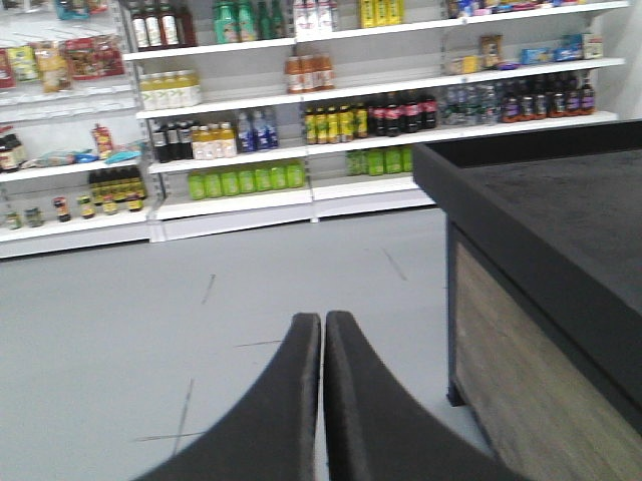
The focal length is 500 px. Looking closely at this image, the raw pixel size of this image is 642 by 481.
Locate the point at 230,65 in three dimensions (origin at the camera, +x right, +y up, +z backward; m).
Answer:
(-0.513, 0.922, -2.864)

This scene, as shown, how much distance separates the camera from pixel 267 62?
113.46 inches

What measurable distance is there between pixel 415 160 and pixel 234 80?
2.00 m

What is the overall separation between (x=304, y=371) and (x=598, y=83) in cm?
362.4

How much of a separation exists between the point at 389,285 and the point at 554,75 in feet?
5.74

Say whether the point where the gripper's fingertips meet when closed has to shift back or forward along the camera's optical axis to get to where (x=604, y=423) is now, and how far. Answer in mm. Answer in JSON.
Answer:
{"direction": "forward", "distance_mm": 559}

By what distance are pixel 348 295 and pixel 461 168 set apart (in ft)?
3.15

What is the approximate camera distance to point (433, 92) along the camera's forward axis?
3.01m

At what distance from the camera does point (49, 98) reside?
2840 millimetres

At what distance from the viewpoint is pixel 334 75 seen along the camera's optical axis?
295.1cm

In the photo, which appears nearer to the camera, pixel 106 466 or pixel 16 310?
pixel 106 466

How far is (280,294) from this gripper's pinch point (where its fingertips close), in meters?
2.01

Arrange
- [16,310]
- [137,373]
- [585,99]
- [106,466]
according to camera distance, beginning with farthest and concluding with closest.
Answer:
[585,99], [16,310], [137,373], [106,466]

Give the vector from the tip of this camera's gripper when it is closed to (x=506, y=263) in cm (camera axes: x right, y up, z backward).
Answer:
(29.2, -2.9, -66.1)

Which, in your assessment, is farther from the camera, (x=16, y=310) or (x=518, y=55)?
(x=518, y=55)

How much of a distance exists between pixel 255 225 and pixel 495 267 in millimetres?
1990

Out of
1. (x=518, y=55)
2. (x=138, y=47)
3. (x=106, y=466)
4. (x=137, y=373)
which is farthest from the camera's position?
(x=518, y=55)

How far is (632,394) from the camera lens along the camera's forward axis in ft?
1.65

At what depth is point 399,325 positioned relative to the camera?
5.899 feet

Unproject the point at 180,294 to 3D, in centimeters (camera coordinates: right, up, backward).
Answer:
(-61.5, -30.3, -219.7)

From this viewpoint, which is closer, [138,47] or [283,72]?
[138,47]

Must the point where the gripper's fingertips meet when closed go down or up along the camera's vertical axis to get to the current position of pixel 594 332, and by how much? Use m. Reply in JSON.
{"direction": "down", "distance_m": 0.090}

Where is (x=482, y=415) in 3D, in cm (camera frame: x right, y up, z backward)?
(38.1, -44.6, -117.3)

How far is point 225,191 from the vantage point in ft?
9.66

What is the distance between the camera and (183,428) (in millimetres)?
1418

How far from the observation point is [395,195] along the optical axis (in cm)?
284.7

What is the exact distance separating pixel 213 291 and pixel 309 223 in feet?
2.69
